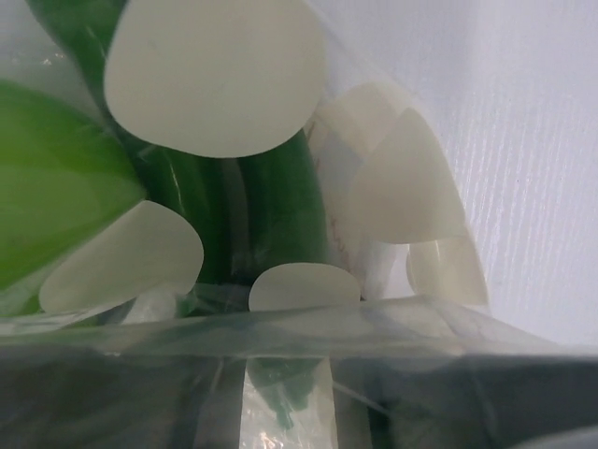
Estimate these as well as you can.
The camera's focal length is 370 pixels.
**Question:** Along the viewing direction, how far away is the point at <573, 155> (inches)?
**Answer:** 5.5 inches

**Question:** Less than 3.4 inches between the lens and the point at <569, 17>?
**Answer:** No

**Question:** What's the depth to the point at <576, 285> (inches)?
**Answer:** 6.3 inches

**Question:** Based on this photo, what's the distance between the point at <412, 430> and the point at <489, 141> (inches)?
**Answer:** 4.5 inches

